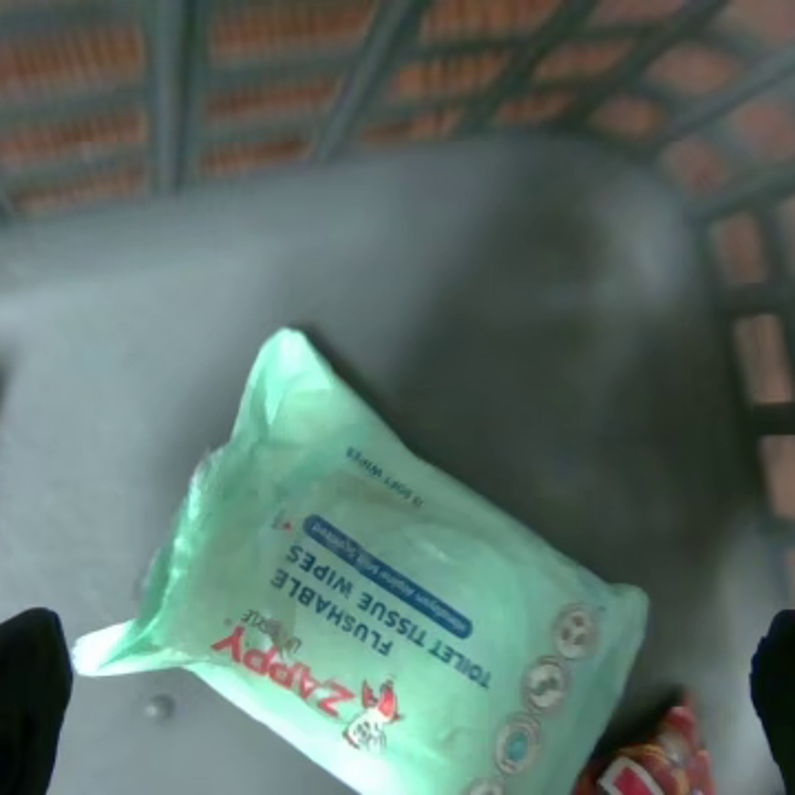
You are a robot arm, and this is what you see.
tcp to the pale green wipes pack along the approach axis, how far
Measure in millimetres. Return JSON. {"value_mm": 50}
How big is the sideways gap from the hand to the pale green wipes pack, and which way? Measure in millimetres. Return JSON. Use signs: + is right. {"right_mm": -5}
